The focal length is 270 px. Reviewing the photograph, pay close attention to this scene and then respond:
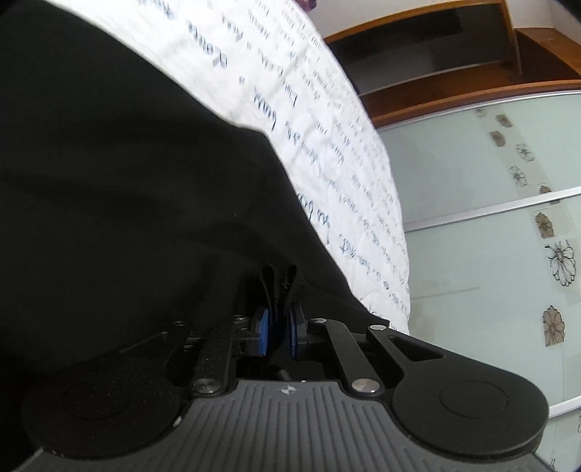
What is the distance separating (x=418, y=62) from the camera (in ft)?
8.759

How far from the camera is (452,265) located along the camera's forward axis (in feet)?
2.605

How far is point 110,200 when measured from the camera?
0.312ft

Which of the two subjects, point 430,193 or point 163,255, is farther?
point 430,193

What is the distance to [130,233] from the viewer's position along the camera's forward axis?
103 mm

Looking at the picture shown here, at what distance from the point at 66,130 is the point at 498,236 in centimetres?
106.3

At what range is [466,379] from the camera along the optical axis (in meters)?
0.053

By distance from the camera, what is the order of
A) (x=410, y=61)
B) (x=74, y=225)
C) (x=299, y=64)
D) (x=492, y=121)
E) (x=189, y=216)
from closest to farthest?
(x=74, y=225)
(x=189, y=216)
(x=299, y=64)
(x=492, y=121)
(x=410, y=61)

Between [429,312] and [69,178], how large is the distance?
0.907 meters

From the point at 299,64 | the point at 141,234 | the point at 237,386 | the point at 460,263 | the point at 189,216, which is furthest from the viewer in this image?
the point at 460,263

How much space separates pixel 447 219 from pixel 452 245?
113 millimetres

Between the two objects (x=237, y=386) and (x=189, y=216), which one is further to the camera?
(x=189, y=216)

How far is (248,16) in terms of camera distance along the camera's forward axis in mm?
238

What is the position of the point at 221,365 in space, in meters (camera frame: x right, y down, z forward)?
(-0.018, 0.032, 0.068)

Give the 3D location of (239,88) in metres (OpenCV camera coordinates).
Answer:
(-0.040, -0.135, 0.203)

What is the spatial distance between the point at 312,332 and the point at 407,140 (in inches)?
54.91

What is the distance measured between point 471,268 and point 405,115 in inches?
38.66

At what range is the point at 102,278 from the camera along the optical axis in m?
0.090

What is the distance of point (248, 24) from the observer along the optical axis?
0.770 feet

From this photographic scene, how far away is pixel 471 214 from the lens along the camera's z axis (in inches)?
32.81

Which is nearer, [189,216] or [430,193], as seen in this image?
[189,216]

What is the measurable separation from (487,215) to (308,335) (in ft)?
3.331

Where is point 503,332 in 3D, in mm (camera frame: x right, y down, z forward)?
(650, 259, 591)
